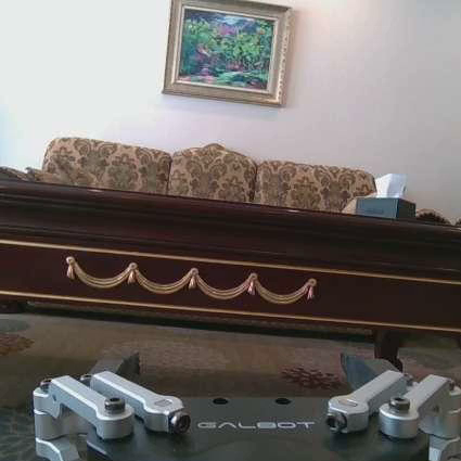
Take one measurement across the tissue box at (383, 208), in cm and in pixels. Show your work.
Physical span ≈ 14.8 cm
Edges: (356, 208), (414, 208)
Apparent span = 414 - 356 = 58 px
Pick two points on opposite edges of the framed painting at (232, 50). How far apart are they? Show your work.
Physical span ≈ 77.5 cm
Edges: (169, 44), (285, 55)
Apparent span = √((285 - 169)² + (55 - 44)²) = 117 px
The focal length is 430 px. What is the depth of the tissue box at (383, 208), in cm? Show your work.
Distance from the camera = focal length · physical span / apparent span = 430 · 14.8 / 58 = 109.7 cm
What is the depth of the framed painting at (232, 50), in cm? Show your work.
Distance from the camera = focal length · physical span / apparent span = 430 · 77.5 / 117 = 284.8 cm
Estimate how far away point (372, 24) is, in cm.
285.3
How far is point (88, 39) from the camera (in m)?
2.759
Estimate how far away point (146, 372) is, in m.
1.336
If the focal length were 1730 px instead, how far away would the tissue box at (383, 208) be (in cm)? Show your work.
Distance from the camera = focal length · physical span / apparent span = 1730 · 14.8 / 58 = 441.4 cm
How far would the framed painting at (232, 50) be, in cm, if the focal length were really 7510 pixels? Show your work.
Distance from the camera = focal length · physical span / apparent span = 7510 · 77.5 / 117 = 4974.6 cm
